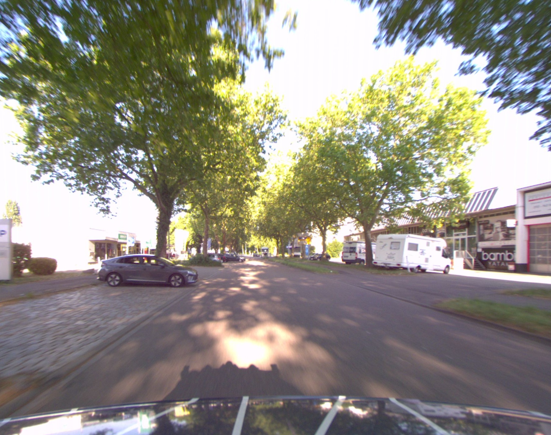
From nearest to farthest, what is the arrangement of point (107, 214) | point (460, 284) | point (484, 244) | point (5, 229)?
point (5, 229) < point (460, 284) < point (107, 214) < point (484, 244)

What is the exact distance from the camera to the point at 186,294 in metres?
10.9

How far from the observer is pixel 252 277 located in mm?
18021

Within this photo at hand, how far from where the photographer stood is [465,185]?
70.2 feet

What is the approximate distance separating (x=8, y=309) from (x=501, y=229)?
37010mm

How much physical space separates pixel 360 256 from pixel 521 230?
13187mm

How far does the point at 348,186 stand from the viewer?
2673 centimetres

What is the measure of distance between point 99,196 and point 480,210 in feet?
113

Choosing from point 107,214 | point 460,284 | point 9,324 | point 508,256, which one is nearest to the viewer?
point 9,324

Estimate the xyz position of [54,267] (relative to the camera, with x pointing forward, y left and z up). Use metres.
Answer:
(14.54, 12.53, -2.77)

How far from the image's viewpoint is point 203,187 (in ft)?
40.7

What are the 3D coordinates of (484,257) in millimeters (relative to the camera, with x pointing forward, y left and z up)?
(31563, -21065, -4306)

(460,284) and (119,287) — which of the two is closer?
(119,287)

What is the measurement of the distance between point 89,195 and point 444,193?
2627cm

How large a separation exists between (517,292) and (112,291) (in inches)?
593

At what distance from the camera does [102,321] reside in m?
6.21

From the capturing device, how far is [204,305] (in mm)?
8593

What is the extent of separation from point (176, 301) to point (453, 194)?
22.5 meters

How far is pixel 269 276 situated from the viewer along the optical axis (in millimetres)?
17883

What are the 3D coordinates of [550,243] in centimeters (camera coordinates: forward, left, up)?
(2749, -2351, -250)

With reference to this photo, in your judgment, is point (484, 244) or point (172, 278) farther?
point (484, 244)

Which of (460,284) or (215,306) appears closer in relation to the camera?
(215,306)

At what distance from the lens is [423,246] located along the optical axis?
2169cm
